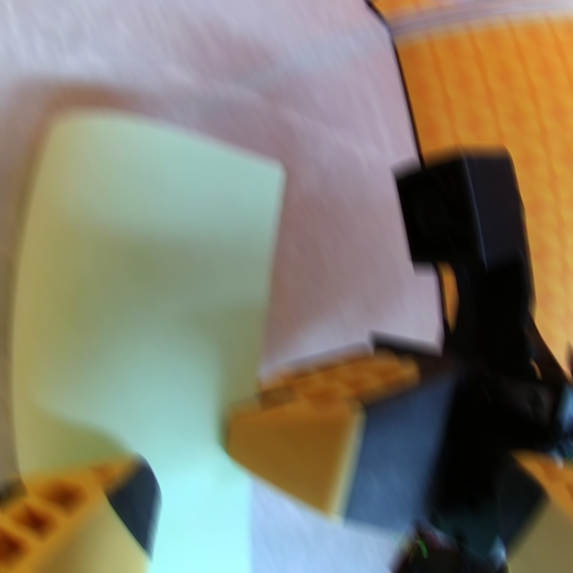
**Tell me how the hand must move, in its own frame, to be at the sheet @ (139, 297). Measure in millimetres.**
left by 42 mm, up by 32 mm, forward by 31 mm

